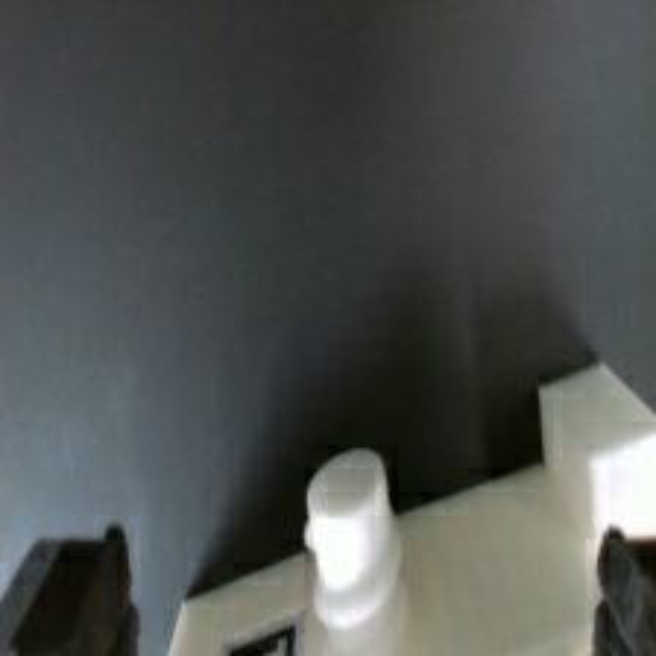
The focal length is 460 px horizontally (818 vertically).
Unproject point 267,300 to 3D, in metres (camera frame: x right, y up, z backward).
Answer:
(-0.020, 0.004, -0.141)

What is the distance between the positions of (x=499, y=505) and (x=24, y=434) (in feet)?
0.486

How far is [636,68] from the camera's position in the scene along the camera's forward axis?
0.133 m

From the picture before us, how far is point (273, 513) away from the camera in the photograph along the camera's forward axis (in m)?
0.151

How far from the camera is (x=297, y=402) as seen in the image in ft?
0.478

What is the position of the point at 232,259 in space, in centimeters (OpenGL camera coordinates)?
(-3.0, 1.1, -13.8)

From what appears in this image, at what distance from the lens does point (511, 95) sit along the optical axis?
133 millimetres

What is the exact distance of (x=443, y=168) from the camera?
0.136 metres

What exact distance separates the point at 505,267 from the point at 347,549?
0.230 feet

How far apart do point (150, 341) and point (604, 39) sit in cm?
14.2

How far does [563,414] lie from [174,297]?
4.63 inches

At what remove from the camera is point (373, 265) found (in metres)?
0.140

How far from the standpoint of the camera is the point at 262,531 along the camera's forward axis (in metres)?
0.152

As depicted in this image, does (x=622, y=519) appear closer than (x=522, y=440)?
Yes

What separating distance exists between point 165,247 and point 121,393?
0.030 m

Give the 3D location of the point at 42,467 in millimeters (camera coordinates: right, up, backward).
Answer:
(-92, -26, -147)

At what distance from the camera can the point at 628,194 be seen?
13.8 cm

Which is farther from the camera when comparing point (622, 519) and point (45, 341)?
point (45, 341)

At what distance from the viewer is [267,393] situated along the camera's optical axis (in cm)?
14.5

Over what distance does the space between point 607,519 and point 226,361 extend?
0.109 m
